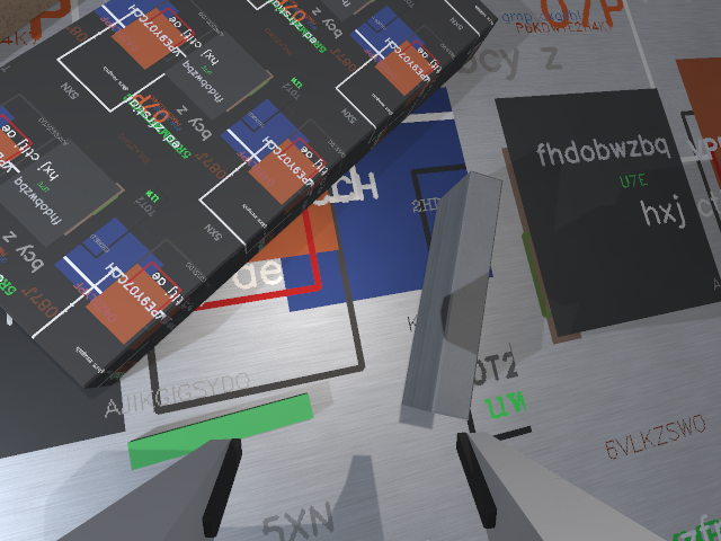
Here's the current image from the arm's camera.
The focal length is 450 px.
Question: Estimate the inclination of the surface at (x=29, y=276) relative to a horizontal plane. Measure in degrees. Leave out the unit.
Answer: 0

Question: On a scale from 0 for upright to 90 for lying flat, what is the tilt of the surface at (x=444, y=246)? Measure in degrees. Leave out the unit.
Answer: 0

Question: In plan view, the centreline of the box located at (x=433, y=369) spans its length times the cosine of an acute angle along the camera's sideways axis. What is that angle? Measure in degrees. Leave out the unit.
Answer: 78

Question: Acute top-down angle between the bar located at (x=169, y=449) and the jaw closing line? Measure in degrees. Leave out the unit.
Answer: 13

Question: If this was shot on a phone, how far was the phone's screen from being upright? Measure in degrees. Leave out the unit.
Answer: 73

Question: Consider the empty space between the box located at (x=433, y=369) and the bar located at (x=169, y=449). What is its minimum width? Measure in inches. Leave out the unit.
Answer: 1.5

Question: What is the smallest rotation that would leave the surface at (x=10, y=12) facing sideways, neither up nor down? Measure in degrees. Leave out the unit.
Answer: 0

